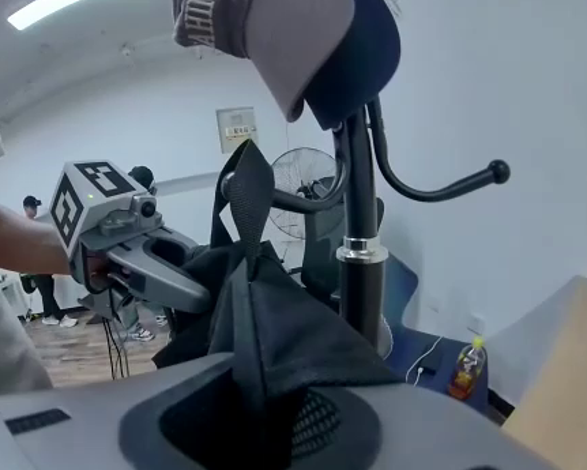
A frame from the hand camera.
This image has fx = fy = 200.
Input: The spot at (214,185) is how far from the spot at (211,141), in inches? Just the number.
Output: 21.3
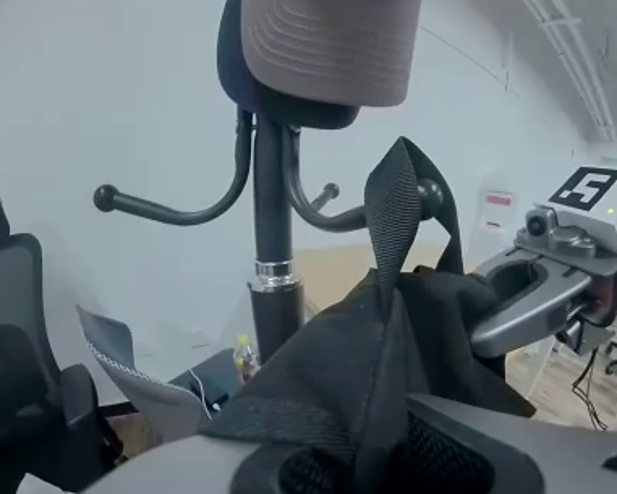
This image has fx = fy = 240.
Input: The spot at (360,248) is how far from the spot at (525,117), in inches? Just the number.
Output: 89.8
